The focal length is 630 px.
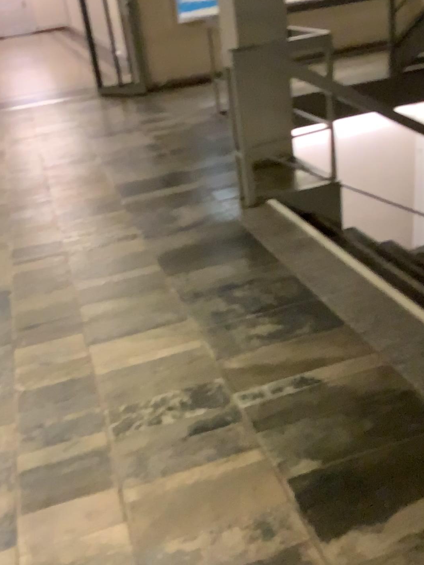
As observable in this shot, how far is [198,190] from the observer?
14.5 feet

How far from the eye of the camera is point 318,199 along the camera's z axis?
420cm

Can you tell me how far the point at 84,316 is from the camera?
2.94m

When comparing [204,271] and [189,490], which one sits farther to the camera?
[204,271]

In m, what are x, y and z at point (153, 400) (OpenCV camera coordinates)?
(-0.21, 0.43, 2.27)

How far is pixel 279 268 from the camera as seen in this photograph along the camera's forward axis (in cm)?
315

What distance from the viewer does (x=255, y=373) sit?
2350mm

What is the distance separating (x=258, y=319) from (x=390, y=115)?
7.51 feet

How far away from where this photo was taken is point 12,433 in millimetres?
2207

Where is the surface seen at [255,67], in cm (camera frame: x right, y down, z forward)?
(29, -142, 422)

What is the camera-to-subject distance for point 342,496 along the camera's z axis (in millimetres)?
1739

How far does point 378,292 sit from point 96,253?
165 cm

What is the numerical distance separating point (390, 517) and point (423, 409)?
1.61 feet

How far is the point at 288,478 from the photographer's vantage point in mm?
1834

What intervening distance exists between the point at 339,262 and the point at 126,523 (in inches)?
70.6

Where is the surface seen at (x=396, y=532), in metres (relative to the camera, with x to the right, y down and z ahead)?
(0.48, 0.65, 1.61)

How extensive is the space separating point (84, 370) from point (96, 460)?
22.2 inches

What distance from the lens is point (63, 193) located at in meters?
4.74

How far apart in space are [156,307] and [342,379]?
3.37 ft
